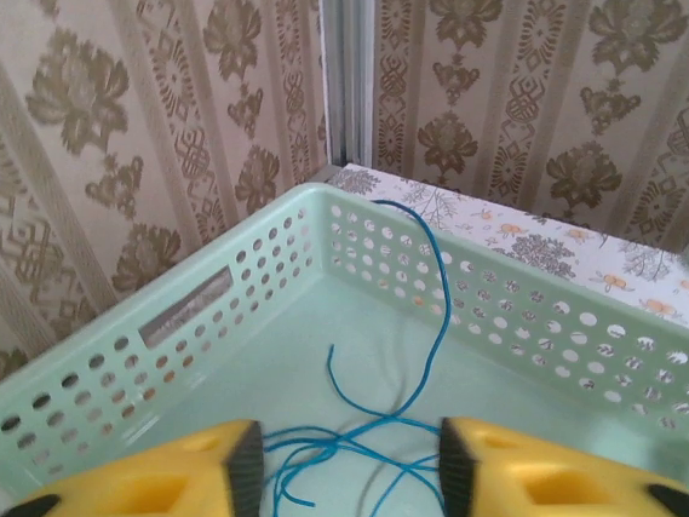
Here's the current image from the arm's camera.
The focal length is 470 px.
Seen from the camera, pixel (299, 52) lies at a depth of forty-six centimetres.
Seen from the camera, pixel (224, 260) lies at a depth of twenty-nine centimetres.
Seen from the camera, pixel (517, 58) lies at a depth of forty-three centimetres.
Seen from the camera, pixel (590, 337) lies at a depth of twenty-six centimetres.
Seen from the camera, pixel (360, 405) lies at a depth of twenty-nine centimetres.
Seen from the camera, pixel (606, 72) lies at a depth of forty centimetres.
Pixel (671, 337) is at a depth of twenty-three centimetres.
